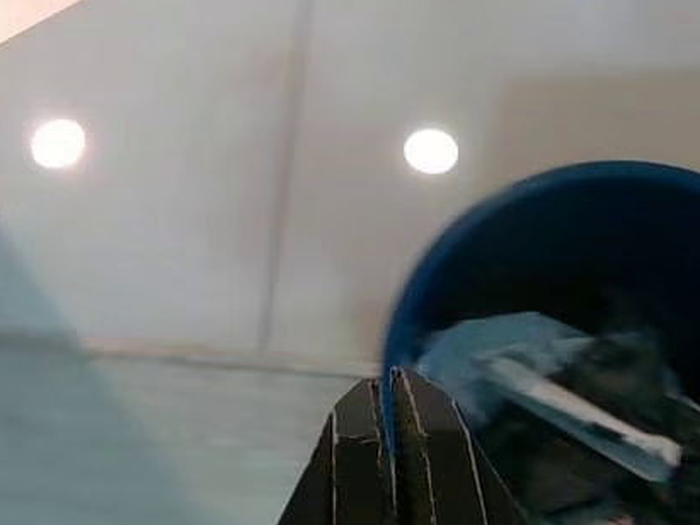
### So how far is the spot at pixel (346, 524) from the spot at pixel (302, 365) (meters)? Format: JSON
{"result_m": 0.646}

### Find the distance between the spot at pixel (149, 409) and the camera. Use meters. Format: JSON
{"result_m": 0.704}

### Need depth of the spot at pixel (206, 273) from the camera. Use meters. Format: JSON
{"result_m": 0.758}

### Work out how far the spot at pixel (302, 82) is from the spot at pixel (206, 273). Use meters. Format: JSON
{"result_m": 0.259}

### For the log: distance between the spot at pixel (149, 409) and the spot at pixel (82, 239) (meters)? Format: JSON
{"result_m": 0.217}

